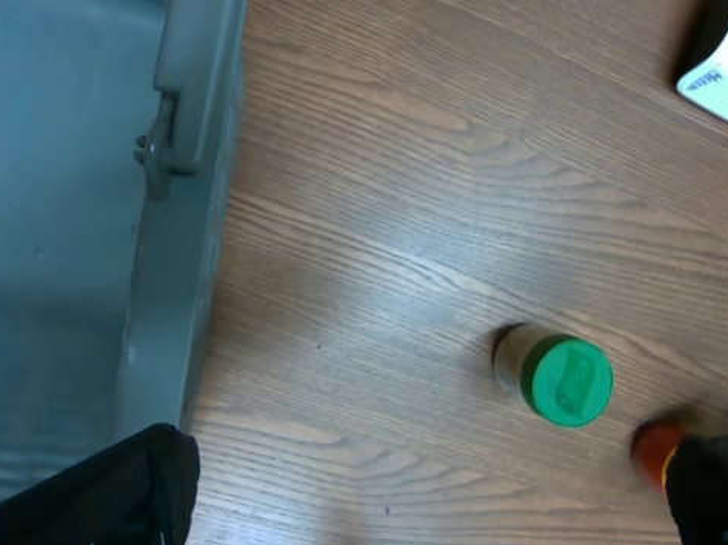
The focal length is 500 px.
How much jaw opening does the green-lidded jar located at 551,367 require? Roughly is fine.
around 6 cm
how long is the green-lidded jar located at 551,367
Roughly is fine.
around 10 cm
How far is the green-lidded jar located at 551,367 from where the picture was taken? Roughly is fine.
around 36 cm
I need the actual distance from the green-lidded jar located at 551,367 to the grey bin located at 79,230, not the on-screen one. Roughly is fine.
around 36 cm
